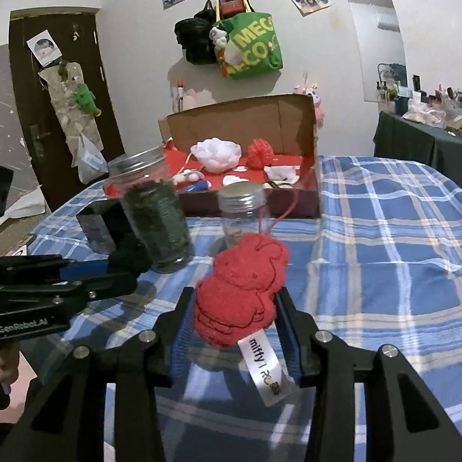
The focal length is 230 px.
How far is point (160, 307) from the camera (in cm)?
20.1
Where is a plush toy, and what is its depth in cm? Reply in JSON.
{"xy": [234, 300], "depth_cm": 10.3}
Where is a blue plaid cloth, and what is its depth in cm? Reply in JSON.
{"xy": [401, 263], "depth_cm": 17.3}
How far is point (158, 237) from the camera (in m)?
0.215
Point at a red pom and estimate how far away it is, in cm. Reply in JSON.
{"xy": [259, 151], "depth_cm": 41.4}
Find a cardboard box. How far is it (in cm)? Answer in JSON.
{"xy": [278, 119], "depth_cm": 44.5}
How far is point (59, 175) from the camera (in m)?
1.102
